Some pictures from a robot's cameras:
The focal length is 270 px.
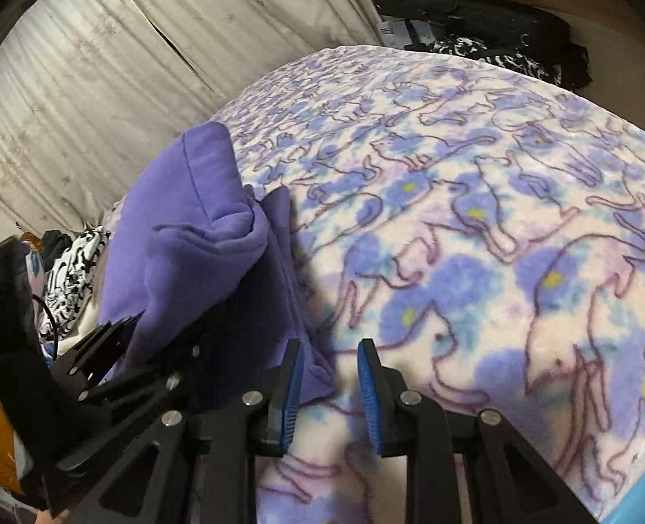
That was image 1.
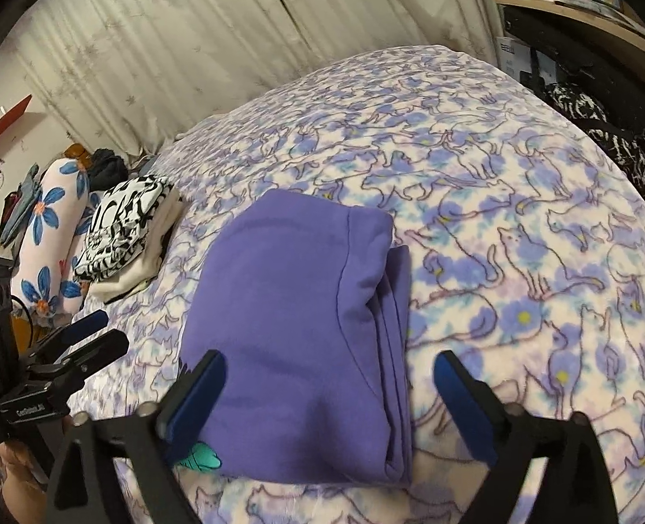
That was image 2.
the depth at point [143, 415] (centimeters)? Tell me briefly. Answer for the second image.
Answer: Close to 6.0 centimeters.
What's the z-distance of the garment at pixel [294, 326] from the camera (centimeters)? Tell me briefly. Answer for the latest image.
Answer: It's about 20.8 centimeters away.
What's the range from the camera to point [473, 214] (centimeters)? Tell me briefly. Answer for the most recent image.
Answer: Approximately 29.8 centimeters.
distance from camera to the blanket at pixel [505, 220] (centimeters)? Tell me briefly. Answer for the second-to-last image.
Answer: That's 16.2 centimeters.
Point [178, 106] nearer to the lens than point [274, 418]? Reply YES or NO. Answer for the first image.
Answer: NO
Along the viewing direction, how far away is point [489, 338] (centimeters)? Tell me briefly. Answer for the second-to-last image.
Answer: Close to 12.2 centimeters.
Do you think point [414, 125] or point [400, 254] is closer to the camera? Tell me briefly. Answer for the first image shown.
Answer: Point [400, 254] is in front.
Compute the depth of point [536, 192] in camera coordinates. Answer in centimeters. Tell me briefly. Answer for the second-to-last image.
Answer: Its depth is about 16.0 centimeters.
